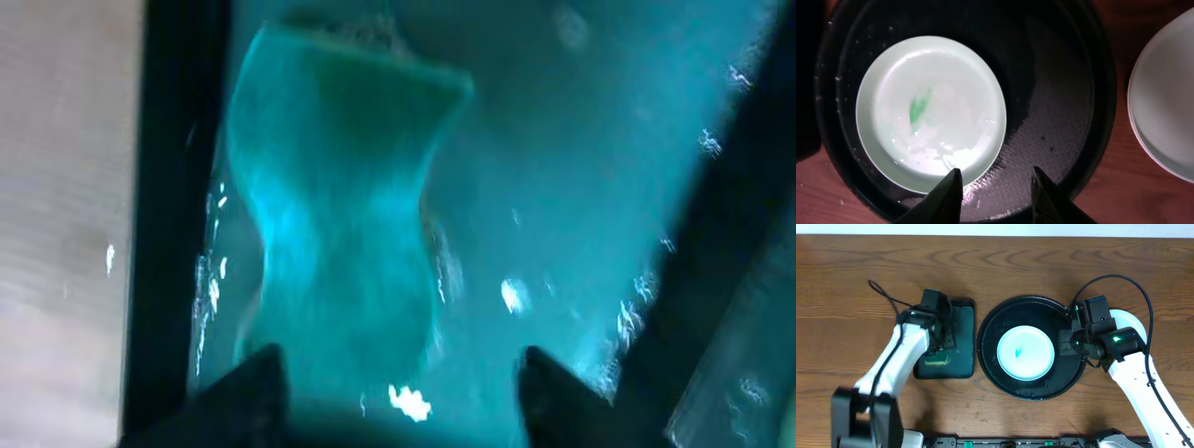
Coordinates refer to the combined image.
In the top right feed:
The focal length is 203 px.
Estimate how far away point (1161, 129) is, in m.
0.216
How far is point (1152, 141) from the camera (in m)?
0.217
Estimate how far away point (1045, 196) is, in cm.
6.6
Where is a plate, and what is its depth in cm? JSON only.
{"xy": [931, 112], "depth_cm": 25.1}
